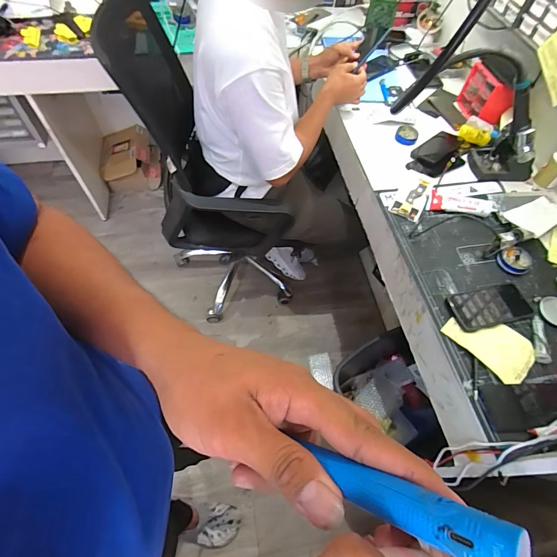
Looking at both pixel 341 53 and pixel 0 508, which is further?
pixel 341 53

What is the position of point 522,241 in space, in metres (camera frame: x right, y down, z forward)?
(0.538, -0.081, 0.741)

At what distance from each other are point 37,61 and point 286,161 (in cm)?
85.8

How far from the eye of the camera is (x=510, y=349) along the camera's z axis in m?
0.593

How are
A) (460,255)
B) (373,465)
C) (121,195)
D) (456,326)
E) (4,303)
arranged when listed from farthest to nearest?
(121,195)
(460,255)
(456,326)
(4,303)
(373,465)

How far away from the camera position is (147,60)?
1045mm

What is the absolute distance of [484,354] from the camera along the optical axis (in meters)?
0.597

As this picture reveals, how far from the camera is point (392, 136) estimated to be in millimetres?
928

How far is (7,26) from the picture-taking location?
3.343ft

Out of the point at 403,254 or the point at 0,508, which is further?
the point at 403,254

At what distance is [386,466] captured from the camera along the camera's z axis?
155 millimetres

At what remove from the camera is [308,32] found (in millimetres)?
1155

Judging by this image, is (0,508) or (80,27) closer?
(0,508)

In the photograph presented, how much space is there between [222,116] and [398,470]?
0.787 metres

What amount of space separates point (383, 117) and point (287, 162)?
351 mm

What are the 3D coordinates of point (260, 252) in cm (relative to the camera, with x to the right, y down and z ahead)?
(-5.8, -8.3, 108.1)

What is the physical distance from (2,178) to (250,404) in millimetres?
274

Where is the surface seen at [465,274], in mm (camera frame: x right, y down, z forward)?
(387, -8, 694)

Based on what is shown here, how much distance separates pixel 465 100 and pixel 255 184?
67.0 centimetres

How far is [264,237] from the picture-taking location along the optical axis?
41.38 inches

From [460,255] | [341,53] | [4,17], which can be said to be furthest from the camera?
[4,17]

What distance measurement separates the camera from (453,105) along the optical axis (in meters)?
1.028

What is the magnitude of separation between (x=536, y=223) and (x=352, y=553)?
32.65 inches
